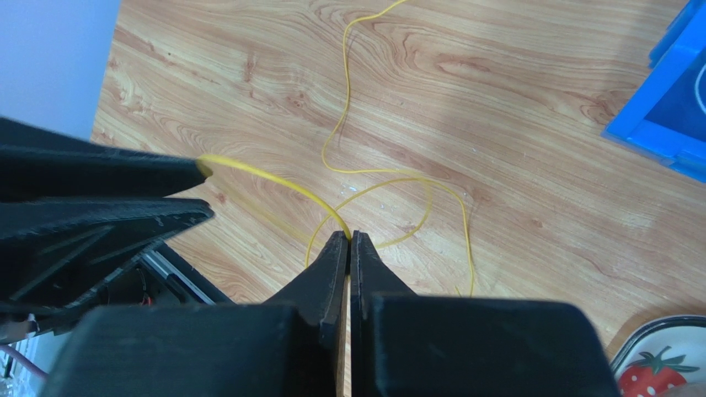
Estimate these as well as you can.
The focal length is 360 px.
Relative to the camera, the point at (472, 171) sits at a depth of 32.1 cm.
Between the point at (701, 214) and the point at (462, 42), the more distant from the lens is the point at (462, 42).
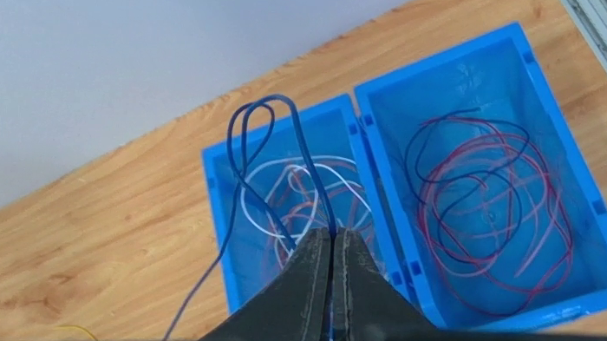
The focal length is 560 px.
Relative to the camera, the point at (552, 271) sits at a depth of 49.2 cm.
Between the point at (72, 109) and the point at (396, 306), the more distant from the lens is the point at (72, 109).
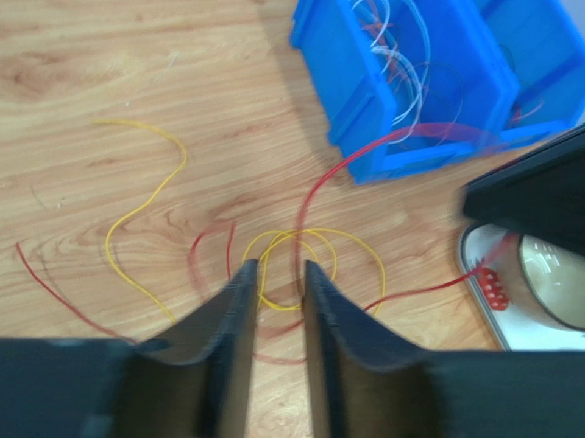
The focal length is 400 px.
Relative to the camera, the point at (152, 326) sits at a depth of 33.3 cm.
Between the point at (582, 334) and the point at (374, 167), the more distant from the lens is the point at (582, 334).
